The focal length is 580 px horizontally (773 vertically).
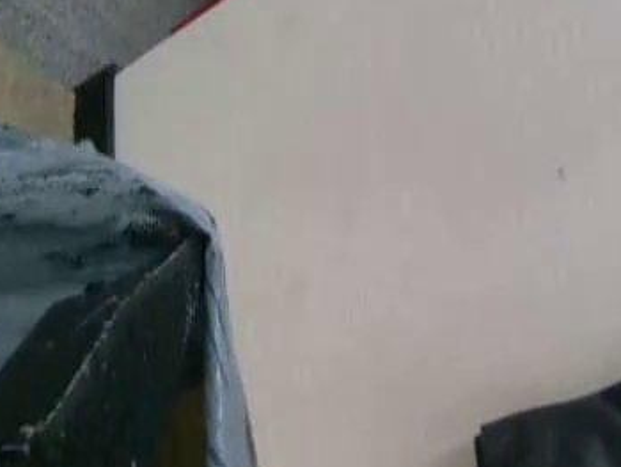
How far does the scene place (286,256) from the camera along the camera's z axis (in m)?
0.52

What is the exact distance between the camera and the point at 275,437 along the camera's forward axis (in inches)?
19.06

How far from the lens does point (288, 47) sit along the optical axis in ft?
1.89

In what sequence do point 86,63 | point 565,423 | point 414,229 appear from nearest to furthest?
point 565,423 → point 414,229 → point 86,63

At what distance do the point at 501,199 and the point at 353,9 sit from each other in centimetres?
21.0

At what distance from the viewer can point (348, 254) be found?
19.07 inches

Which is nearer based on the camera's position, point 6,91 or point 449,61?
point 449,61

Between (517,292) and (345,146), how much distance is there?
18.5cm

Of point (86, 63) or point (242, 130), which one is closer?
point (242, 130)

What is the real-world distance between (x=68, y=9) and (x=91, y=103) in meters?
0.11

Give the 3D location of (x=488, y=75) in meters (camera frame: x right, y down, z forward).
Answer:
(0.143, -0.095, 0.449)

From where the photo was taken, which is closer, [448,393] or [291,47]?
[448,393]

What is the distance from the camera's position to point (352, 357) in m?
0.46

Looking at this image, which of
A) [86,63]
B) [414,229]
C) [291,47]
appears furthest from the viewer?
[86,63]

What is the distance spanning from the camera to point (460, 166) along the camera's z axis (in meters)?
0.44

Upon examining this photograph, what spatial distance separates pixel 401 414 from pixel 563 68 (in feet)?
0.76

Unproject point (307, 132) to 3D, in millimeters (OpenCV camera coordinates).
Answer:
(-1, -69, 537)

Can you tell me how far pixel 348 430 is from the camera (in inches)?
17.71

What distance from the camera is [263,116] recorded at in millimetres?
571

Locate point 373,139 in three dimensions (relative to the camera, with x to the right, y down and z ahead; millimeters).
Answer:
(55, -60, 495)

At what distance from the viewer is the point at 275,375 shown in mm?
499

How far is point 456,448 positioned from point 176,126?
0.40 m

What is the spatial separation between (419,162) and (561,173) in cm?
11.4
